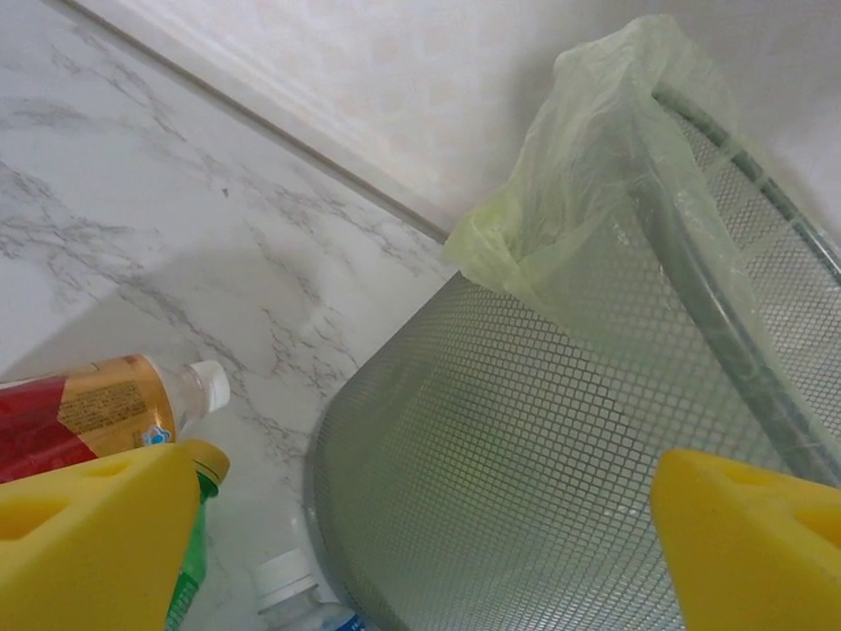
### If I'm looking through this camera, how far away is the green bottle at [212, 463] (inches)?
10.8

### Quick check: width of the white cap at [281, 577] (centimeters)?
2.0

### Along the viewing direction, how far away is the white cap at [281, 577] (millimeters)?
264

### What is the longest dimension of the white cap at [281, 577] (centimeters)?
2.8

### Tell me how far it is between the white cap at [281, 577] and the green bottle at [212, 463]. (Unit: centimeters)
7.0

